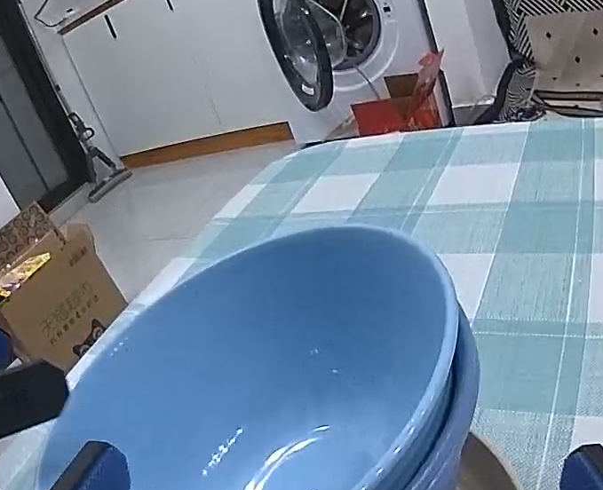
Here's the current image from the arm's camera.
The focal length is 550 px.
Can you measure the spot at pixel 552,111 to the spot at pixel 202,442 (cm)? Just the number.
Answer:
172.9
If I'm looking through this camera, how far away is the spot at pixel 540,224 (cm)? Just the number.
Answer:
39.4
Need the closer of the spot at pixel 543,367 and the spot at pixel 246,202 to the camera.
Answer:
spot at pixel 543,367
How far from the camera would you say the spot at pixel 202,442 is (cm)? Just the number.
Answer:
22.8
Where along the depth axis is the spot at pixel 255,142, counting from the camera (cm)? Just the number.
Answer:
230.1
Let me know the depth of the spot at pixel 537,292. Answer in cm. Just the number.
Answer:
33.2
